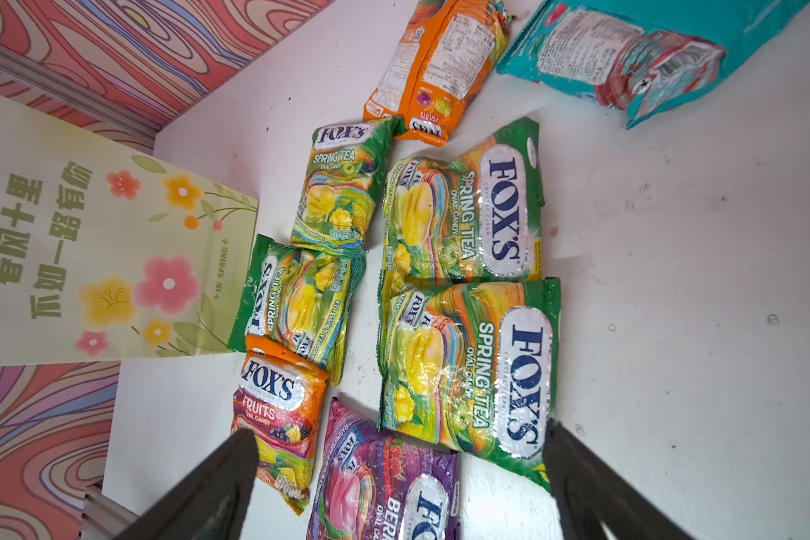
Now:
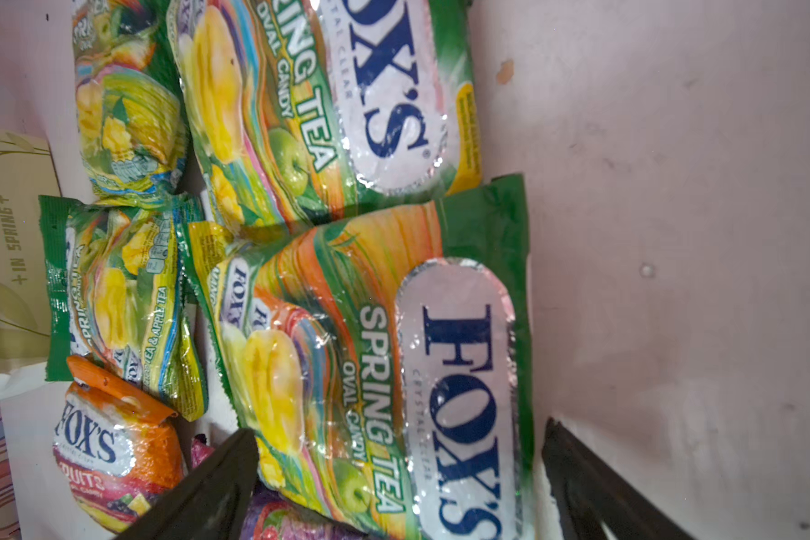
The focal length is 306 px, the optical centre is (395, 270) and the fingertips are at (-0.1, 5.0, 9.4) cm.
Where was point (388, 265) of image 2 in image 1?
[498, 306]
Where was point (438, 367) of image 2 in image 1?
[517, 351]
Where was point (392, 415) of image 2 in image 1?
[490, 373]
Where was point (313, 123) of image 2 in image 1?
[467, 239]
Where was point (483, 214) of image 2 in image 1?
[542, 291]
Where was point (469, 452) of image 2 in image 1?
[526, 393]
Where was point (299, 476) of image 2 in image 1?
[426, 409]
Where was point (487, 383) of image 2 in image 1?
[538, 361]
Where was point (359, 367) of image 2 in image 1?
[476, 350]
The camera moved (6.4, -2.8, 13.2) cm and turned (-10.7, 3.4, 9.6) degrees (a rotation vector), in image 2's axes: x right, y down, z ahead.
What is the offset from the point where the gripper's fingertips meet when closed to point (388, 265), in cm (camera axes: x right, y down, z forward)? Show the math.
In image 1: (498, 306)
Lens distortion: small
With the camera's turn undone = (498, 306) rotated by (10.7, -3.4, -9.6) degrees = (478, 233)
Parallax in x = 478 - 388 = 90 px
Pixels from centre = 478 - 395 = 83 px
Depth = (focal length * move right - pixels from centre * move ahead) / parallax = (306 * 6.4 - 83 * 13.2) / 90 = (1958.4 - 1095.6) / 90 = 862.8 / 90 = 9.6 cm
Right of the camera = (x - centre x) * depth / focal length = (388 - 395) * 9.6 / 306 = -0.2 cm
Down from the camera = (y - centre y) * depth / focal length = (265 - 270) * 9.6 / 306 = -0.2 cm
From the fingertips = (right, down, depth) - fingertips = (-0.2, -0.2, 9.6) - (-0.1, 5.0, 9.4) = (-0.1, -5.2, 0.2) cm
Would closing now pinch that exact spot? no
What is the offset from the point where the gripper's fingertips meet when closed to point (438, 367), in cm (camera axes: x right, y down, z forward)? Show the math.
In image 1: (517, 351)
Lens distortion: small
With the camera's turn undone = (517, 351) rotated by (10.7, -3.4, -9.6) degrees = (500, 272)
Parallax in y = 272 - 367 = -95 px
Pixels from centre = 272 - 270 = 2 px
Depth = (focal length * move down - pixels from centre * move ahead) / parallax = (306 * (-2.8) - 2 * 13.2) / (-95) = (-856.8 - 26.4) / (-95) = -883.2 / (-95) = 9.3 cm
Right of the camera = (x - centre x) * depth / focal length = (438 - 395) * 9.3 / 306 = 1.3 cm
Down from the camera = (y - centre y) * depth / focal length = (367 - 270) * 9.3 / 306 = 2.9 cm
From the fingertips = (right, down, depth) - fingertips = (1.3, 2.9, 9.3) - (-0.1, 5.0, 9.4) = (1.4, -2.1, -0.1) cm
Would closing now pinch that exact spot? no
